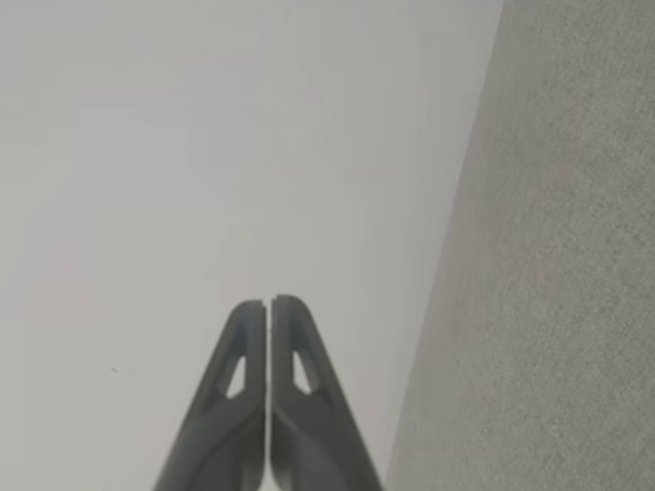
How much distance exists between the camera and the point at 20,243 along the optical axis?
1.793ft

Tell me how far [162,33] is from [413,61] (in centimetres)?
21.9

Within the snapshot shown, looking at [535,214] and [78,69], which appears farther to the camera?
[78,69]

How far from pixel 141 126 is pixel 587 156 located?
38.3 cm

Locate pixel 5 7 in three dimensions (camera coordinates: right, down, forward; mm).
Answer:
(-262, -194, 455)

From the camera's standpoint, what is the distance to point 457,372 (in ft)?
1.327

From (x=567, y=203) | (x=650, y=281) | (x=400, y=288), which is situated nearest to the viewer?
(x=650, y=281)

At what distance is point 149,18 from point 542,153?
0.341 m

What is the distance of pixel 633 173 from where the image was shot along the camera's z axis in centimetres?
22.2

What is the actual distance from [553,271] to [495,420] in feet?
0.326

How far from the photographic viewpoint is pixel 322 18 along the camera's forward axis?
50.3 cm

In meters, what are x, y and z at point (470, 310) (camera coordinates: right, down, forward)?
(0.087, 0.040, 0.385)

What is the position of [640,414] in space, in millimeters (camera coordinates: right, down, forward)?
(104, 56, 216)

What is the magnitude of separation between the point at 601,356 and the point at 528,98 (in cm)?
14.0

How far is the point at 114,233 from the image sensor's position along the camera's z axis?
55.8 centimetres

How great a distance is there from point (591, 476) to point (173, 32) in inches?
16.79

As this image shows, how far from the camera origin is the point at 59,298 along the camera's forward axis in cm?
58.0

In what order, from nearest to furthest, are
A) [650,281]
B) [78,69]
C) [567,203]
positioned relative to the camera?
[650,281] → [567,203] → [78,69]

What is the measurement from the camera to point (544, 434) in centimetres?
28.0

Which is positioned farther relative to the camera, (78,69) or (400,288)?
(400,288)

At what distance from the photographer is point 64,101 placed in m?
0.495

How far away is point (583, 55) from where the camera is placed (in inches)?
10.28

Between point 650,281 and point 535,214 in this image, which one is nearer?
point 650,281
